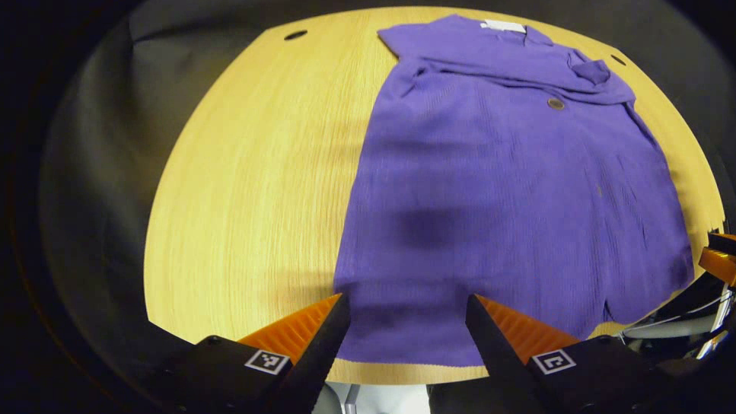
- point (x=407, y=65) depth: 26 cm.
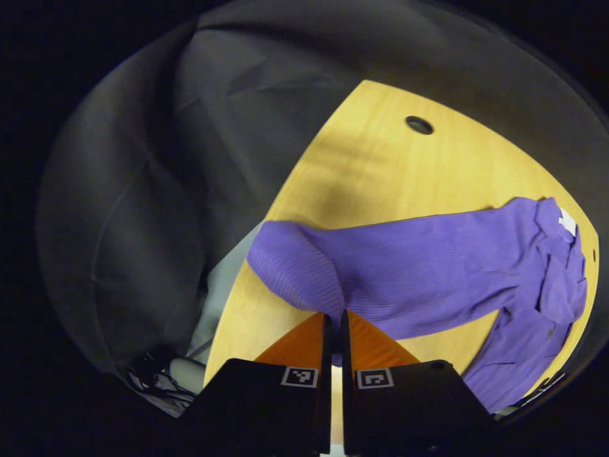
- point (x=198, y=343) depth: 76 cm.
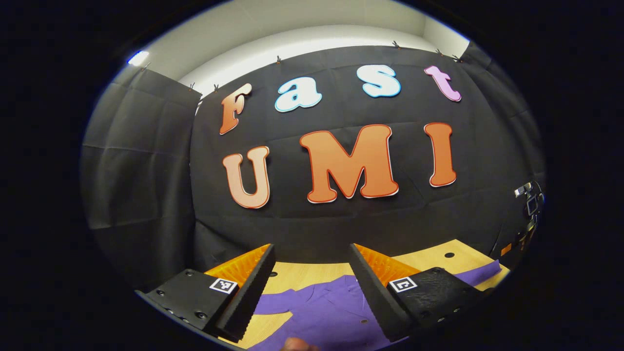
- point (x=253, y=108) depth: 76 cm.
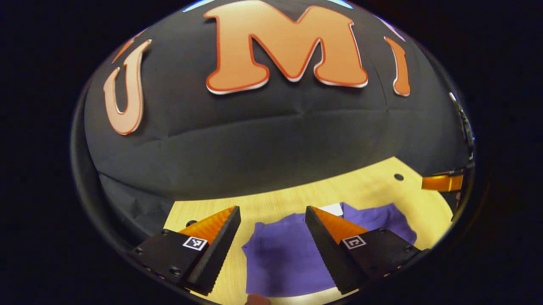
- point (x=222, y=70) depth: 21 cm.
